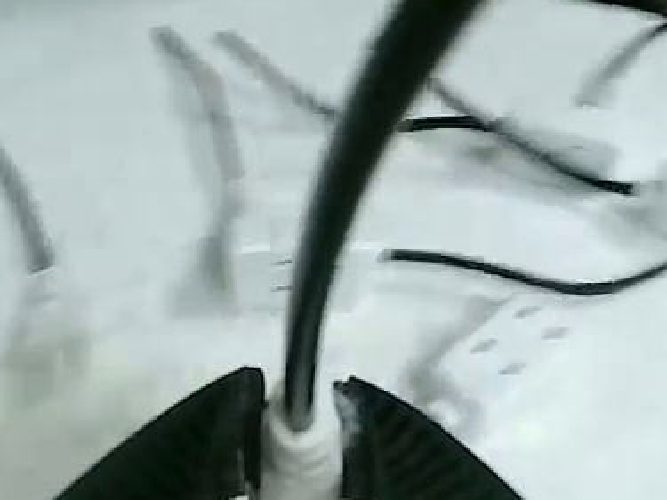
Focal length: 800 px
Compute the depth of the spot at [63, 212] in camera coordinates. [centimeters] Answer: 33.5
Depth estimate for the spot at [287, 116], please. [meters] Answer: 0.379
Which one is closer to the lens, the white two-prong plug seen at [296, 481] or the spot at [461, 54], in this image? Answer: white two-prong plug seen at [296, 481]
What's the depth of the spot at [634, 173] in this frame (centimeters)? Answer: 35.4
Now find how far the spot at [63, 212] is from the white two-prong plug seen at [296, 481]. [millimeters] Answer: 245
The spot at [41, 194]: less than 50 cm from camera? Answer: Yes.
